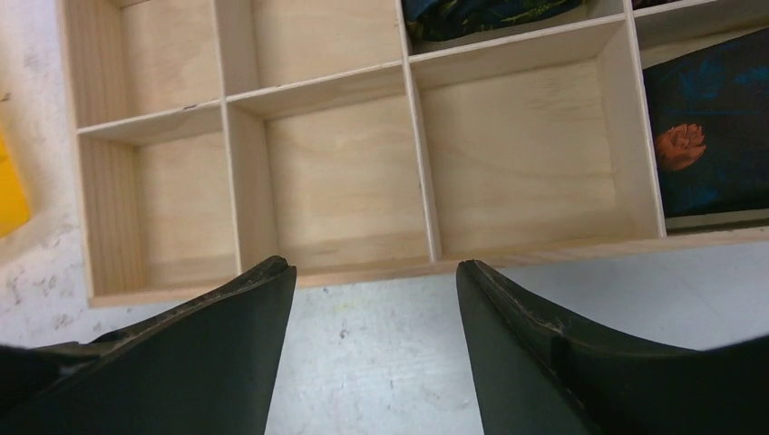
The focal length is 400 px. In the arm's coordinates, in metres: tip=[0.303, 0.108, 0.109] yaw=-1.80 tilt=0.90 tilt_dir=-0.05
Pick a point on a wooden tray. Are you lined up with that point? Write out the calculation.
Wooden tray: at (337, 149)
Spot straight below the gripper: (411, 246)
Gap right in the image ≈ -0.049 m
Gap up in the image ≈ 0.065 m
Image right, in the arm's axes = (cos(yaw), sin(yaw)) = (cos(-1.80), sin(-1.80)) = (-0.227, -0.974)
Image up, in the arm's axes = (-sin(yaw), cos(yaw)) = (0.974, -0.227)
Move = gap right × image right + gap up × image up = -0.049 × (-0.227, -0.974) + 0.065 × (0.974, -0.227) = (0.074, 0.033) m
Goal = tip + move = (0.303, 0.108) + (0.074, 0.033) = (0.377, 0.141) m
Length of the move = √(0.074² + 0.033²) = 0.081 m
Lined up (within 0.02 m)? 0.081 ≥ 0.02, so no
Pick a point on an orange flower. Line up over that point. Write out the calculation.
Orange flower: at (679, 147)
Spot straight below the gripper: (411, 246)
Gap right in the image ≈ 0.133 m
Gap up in the image ≈ 0.052 m
Image right, in the arm's axes = (cos(yaw), sin(yaw)) = (cos(-1.80), sin(-1.80)) = (-0.227, -0.974)
Image up, in the arm's axes = (-sin(yaw), cos(yaw)) = (0.974, -0.227)
Move = gap right × image right + gap up × image up = 0.133 × (-0.227, -0.974) + 0.052 × (0.974, -0.227) = (0.020, -0.141) m
Goal = tip + move = (0.303, 0.108) + (0.020, -0.141) = (0.323, -0.033) m
Length of the move = √(0.020² + (-0.141)²) = 0.142 m
Lined up before the move (within 0.02 m)? 0.142 ≥ 0.02, so no
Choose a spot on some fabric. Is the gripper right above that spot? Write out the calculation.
Fabric: at (708, 86)
Spot straight below the gripper: (411, 246)
Gap right in the image ≈ 0.141 m
Gap up in the image ≈ 0.078 m
Image right, in the arm's axes = (cos(yaw), sin(yaw)) = (cos(-1.80), sin(-1.80)) = (-0.227, -0.974)
Image up, in the arm's axes = (-sin(yaw), cos(yaw)) = (0.974, -0.227)
Move = gap right × image right + gap up × image up = 0.141 × (-0.227, -0.974) + 0.078 × (0.974, -0.227) = (0.044, -0.155) m
Goal = tip + move = (0.303, 0.108) + (0.044, -0.155) = (0.347, -0.047) m
Length of the move = √(0.044² + (-0.155)²) = 0.161 m
Lined up (within 0.02 m)? 0.161 ≥ 0.02, so no
